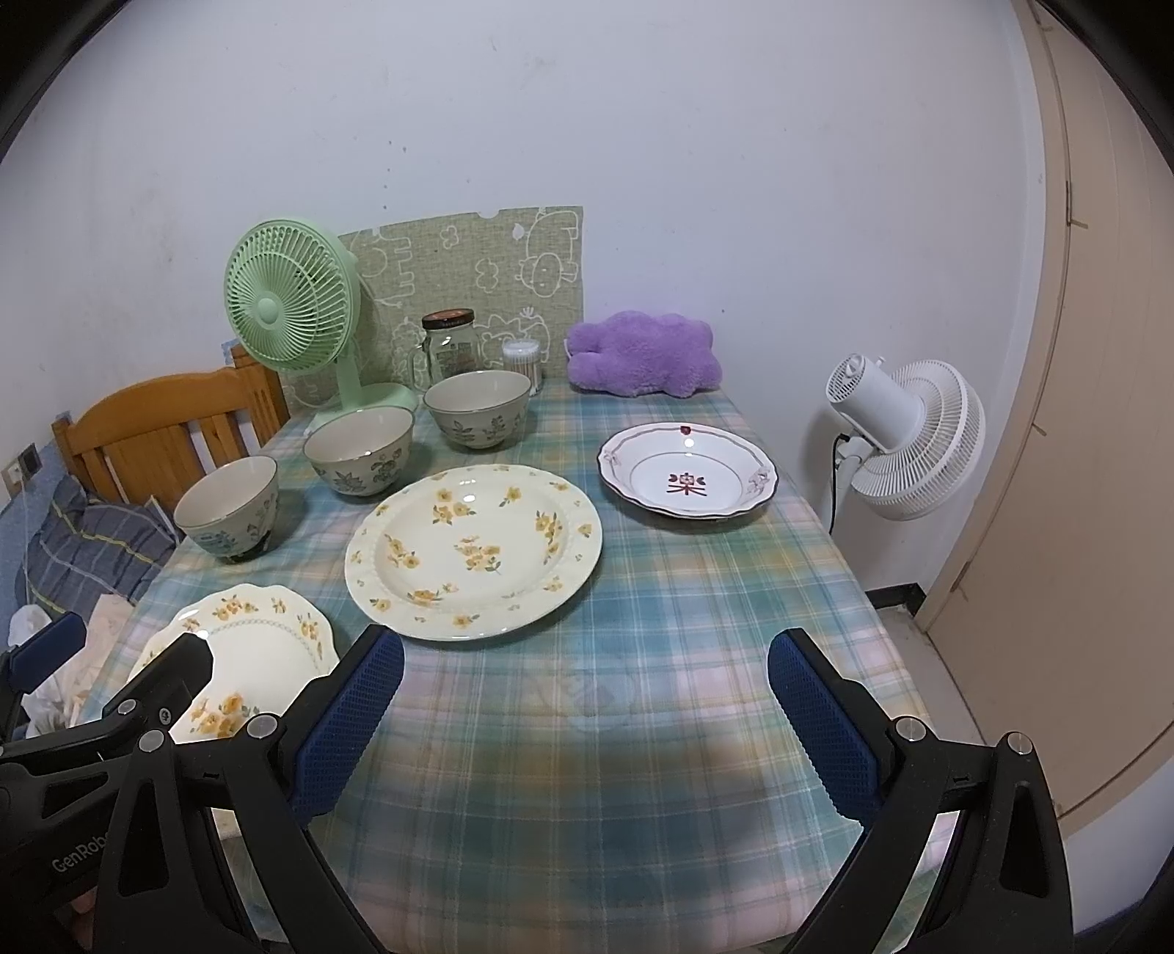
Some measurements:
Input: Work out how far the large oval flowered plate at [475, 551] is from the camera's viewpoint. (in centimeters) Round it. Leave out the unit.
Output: 37
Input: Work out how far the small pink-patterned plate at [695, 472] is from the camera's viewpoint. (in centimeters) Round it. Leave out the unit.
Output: 46
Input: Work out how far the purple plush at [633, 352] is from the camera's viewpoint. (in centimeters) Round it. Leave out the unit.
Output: 61
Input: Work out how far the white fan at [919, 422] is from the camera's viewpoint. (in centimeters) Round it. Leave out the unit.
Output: 55
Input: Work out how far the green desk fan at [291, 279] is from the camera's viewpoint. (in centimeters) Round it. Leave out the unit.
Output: 39
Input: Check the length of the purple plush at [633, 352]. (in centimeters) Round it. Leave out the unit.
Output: 22
